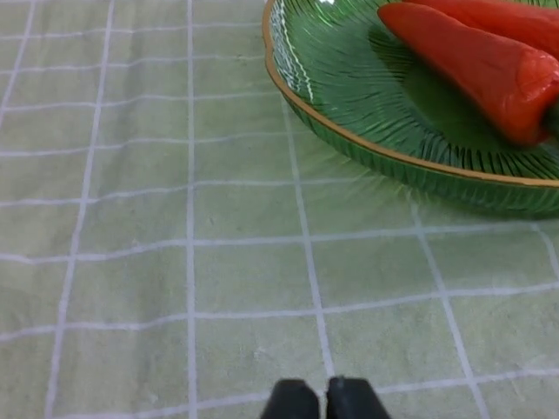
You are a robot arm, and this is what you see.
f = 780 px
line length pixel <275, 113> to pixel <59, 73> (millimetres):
124
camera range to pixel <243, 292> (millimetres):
301
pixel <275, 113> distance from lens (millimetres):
398
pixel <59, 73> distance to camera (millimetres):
434
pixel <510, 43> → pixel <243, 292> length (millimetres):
173
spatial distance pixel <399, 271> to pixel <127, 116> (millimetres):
170
